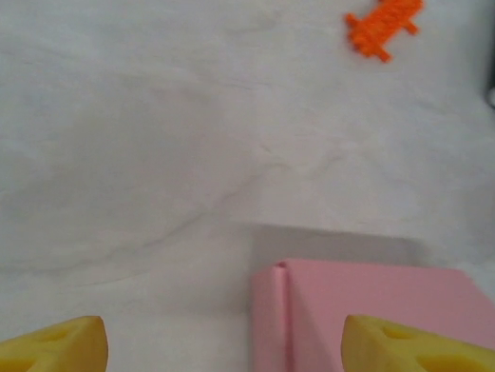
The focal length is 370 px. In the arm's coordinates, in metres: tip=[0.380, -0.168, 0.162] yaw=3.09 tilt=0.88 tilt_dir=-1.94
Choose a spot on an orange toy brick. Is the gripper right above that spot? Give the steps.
Orange toy brick: at (372, 31)
Going straight down, the gripper lands at: (135, 338)
Offset right in the picture ≈ 0.191 m
Offset up in the picture ≈ 0.262 m
Picture right, in the arm's axes = (cos(yaw), sin(yaw)) = (cos(3.09), sin(3.09)) = (-0.999, 0.052)
Picture up, in the arm's axes = (-sin(yaw), cos(yaw)) = (-0.052, -0.999)
Move = offset right × picture right + offset up × picture up = 0.191 × (-0.999, 0.052) + 0.262 × (-0.052, -0.999) = (-0.204, -0.252) m
Goal = tip + move = (0.380, -0.168) + (-0.204, -0.252) = (0.176, -0.420) m
Length of the move = √((-0.204)² + (-0.252)²) = 0.324 m
Lined up (within 0.02 m)? 0.324 ≥ 0.02, so no
